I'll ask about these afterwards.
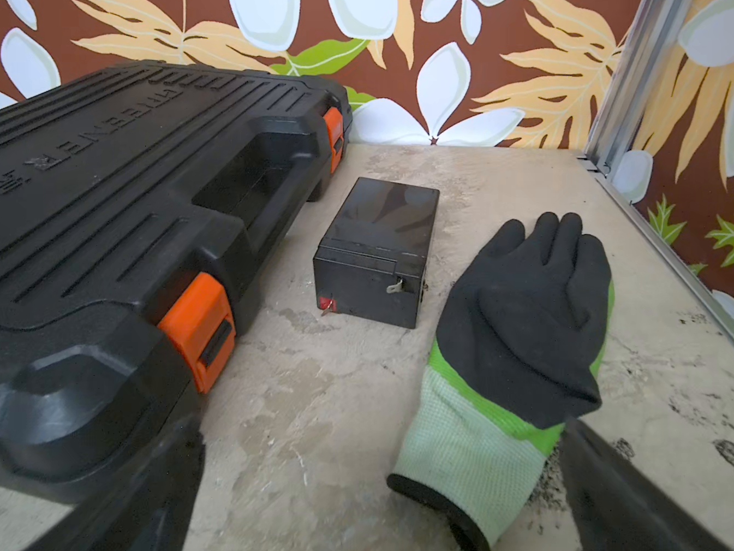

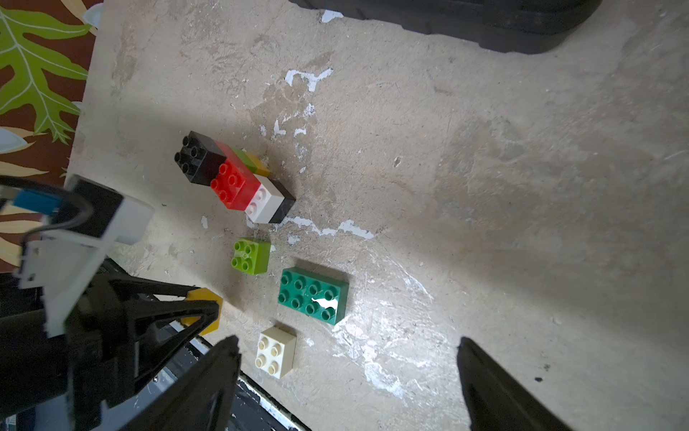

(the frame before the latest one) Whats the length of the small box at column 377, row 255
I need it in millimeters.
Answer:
I'd say 104 millimeters.
